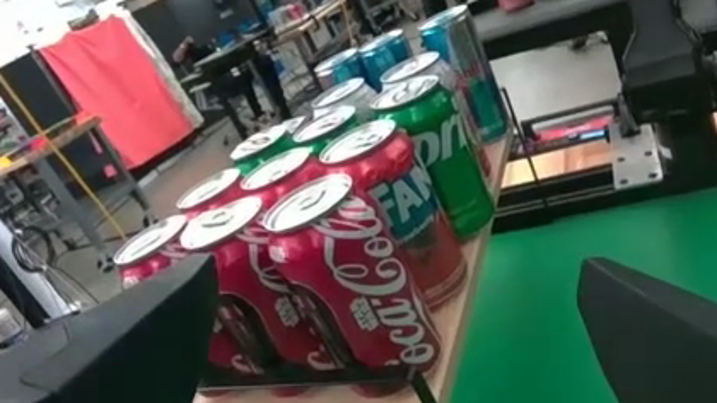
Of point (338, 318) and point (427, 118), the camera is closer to point (338, 318).
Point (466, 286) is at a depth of three hundred eighty-two millimetres.
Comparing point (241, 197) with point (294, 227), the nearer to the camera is point (294, 227).
